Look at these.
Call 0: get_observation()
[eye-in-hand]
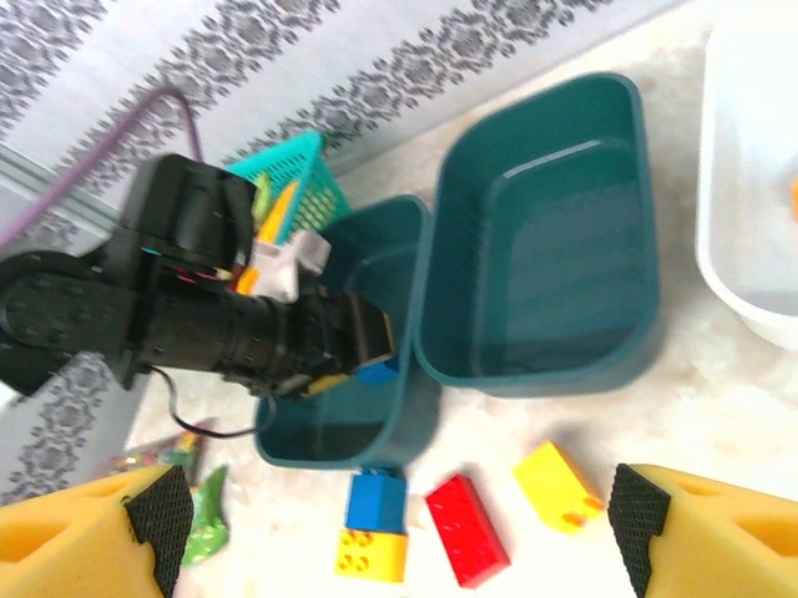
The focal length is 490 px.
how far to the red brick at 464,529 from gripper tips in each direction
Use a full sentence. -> In gripper coordinates, the offset from the fingertips to the red brick at 464,529 is 1.7 inches to the right, 7.8 inches down and 6.0 inches forward.
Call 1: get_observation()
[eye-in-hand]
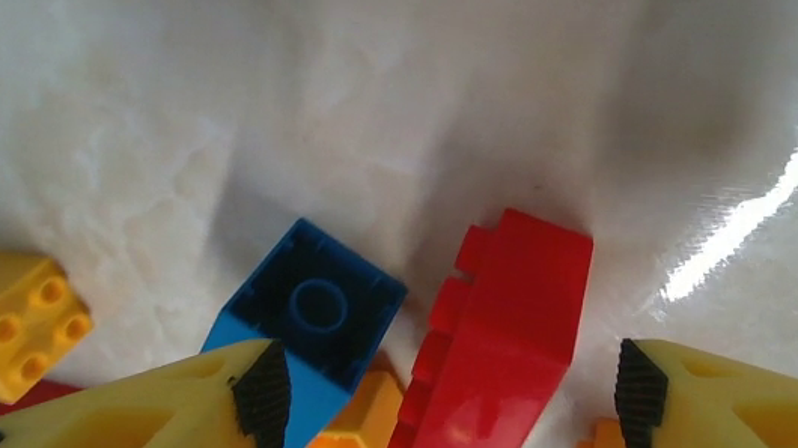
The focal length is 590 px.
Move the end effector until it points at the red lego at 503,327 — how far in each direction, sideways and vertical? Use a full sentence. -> To face the red lego at 503,327 head-on, the hand should translate 0.3 inches to the right and 0.1 inches up.
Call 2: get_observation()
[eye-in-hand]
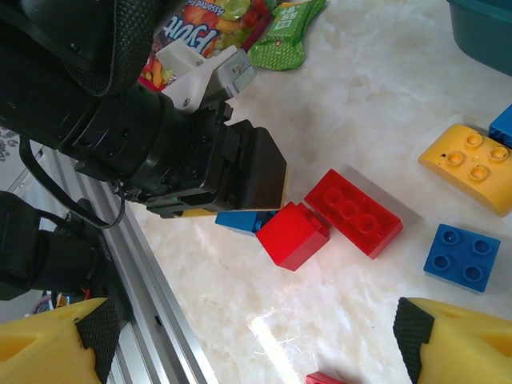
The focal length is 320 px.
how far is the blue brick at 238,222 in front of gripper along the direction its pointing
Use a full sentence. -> Looking down the gripper's axis, the fingertips are behind the blue brick at 238,222 by 5.8 inches.
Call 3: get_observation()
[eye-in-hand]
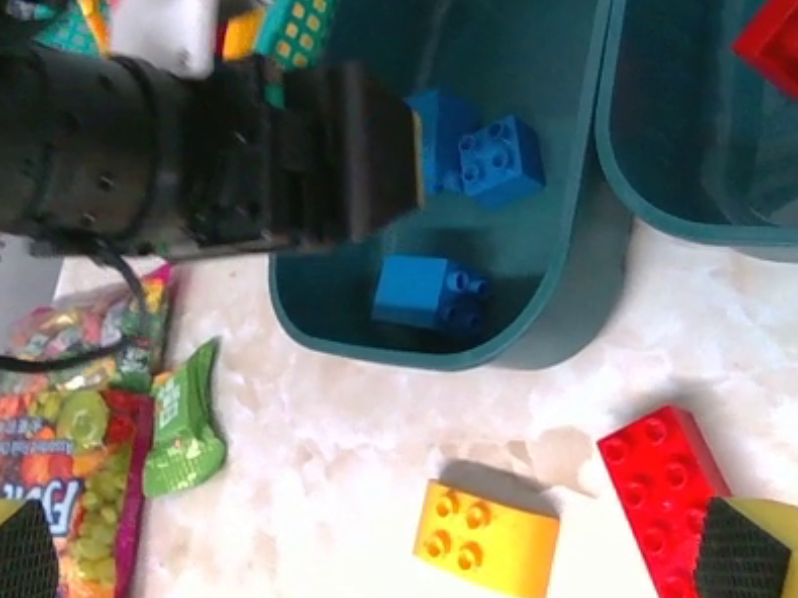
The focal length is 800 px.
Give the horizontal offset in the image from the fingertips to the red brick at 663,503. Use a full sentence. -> The sideways correction needed to align the end effector with the red brick at 663,503 is 3.8 inches to the right.
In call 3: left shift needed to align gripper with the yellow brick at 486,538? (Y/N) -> N
